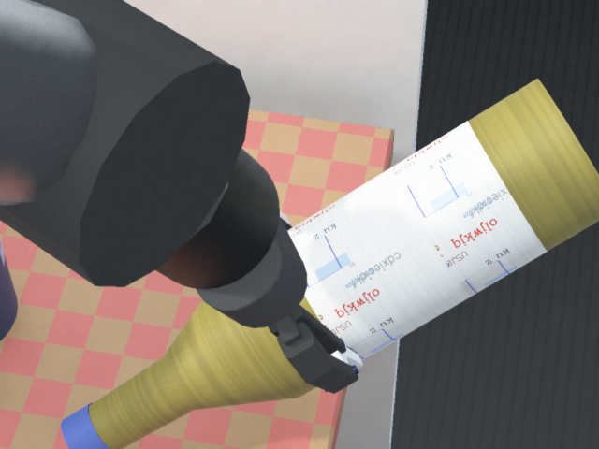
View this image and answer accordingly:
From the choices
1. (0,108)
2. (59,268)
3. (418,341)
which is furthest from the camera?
(418,341)

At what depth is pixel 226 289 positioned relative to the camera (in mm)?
642

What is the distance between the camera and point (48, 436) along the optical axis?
0.833 metres

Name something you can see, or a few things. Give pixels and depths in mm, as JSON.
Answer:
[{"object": "bottle", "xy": [379, 264], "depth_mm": 736}]

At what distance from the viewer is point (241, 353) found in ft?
2.465

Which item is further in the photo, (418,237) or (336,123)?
(336,123)

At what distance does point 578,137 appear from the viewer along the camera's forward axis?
207.8 centimetres

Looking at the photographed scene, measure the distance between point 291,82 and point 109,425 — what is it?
29.7cm

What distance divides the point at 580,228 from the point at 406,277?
0.090 meters

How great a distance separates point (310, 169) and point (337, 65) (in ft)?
0.244

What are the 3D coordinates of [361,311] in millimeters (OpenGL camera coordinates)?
(30, -42, -742)

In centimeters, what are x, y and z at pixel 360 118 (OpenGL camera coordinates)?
(4.0, 7.0, -100.5)

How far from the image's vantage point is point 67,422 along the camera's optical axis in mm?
794

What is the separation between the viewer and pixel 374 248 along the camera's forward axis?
29.00 inches

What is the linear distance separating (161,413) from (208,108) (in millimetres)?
304

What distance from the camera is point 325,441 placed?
830mm

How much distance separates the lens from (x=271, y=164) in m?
0.942

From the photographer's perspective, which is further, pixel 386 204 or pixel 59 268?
pixel 59 268
